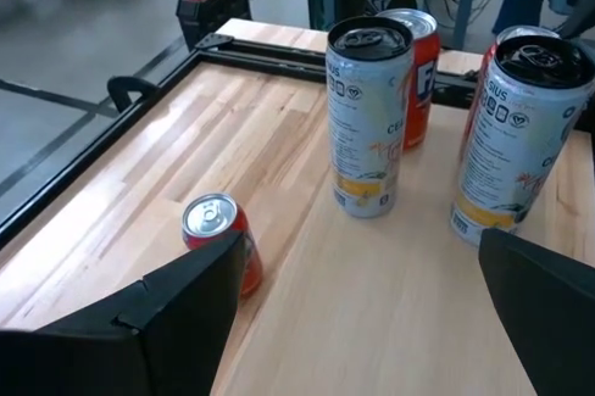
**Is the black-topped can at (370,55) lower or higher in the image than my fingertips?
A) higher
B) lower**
A

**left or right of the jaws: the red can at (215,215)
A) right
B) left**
B

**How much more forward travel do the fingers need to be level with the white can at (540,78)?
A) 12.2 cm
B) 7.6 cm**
A

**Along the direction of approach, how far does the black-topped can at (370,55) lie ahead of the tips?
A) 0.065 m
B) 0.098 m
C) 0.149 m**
C

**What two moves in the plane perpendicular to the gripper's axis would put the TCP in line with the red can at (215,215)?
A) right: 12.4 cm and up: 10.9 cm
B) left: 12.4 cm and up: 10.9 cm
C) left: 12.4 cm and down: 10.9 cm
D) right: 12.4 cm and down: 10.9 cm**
C

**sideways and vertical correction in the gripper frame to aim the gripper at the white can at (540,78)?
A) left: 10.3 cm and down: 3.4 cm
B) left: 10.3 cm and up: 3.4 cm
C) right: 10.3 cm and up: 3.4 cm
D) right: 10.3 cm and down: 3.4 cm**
C

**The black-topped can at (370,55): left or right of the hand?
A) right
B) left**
A

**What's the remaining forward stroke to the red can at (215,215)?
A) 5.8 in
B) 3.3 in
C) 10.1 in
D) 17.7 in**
C

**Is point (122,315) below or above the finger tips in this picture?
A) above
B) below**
B

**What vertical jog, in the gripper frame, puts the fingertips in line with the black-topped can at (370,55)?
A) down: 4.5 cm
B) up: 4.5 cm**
B

